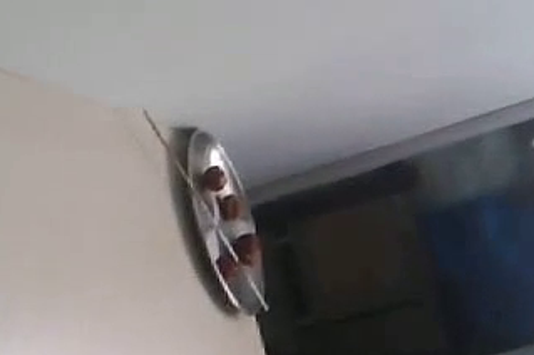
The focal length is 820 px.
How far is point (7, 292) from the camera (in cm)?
45.6
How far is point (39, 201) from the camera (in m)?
0.521
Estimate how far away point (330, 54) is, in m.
0.740
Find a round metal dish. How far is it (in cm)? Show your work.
Pixel: (245, 290)
Edge pixels: (197, 131), (252, 313)
Apparent size = √((252 − 197)² + (313 − 131)²) = 190 px
Physical size ≈ 20.1 cm
Distance = focal length × physical size ÷ apparent size = 820 × 20.1 ÷ 190 = 86.7 cm
